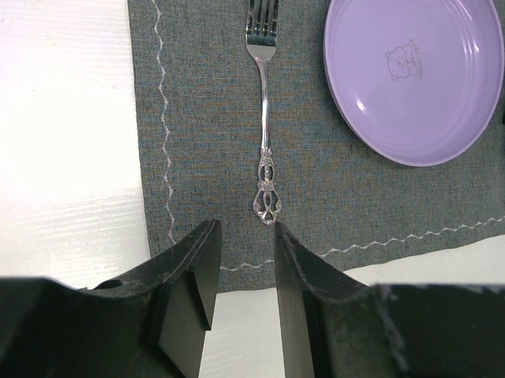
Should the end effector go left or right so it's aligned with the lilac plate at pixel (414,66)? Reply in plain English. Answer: Compared with the jaws, the lilac plate at pixel (414,66) is off to the right.
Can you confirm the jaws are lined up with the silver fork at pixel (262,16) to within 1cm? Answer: No
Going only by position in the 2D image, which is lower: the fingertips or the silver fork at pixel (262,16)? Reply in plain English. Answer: In the 2D image, the fingertips appear lower than the silver fork at pixel (262,16).
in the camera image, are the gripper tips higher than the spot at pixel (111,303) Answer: Yes.
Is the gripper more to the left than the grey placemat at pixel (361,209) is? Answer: Yes
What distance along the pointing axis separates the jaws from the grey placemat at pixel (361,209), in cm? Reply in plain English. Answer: The forward distance from the fingertips along the tool axis to the grey placemat at pixel (361,209) is 9.2cm.
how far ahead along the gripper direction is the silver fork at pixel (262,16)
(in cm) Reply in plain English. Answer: In the gripper's forward direction, the gap from the tips to the silver fork at pixel (262,16) measures 19.0cm.
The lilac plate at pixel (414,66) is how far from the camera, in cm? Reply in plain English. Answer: Relative to the camera, the lilac plate at pixel (414,66) sits at a depth of 29.9cm.
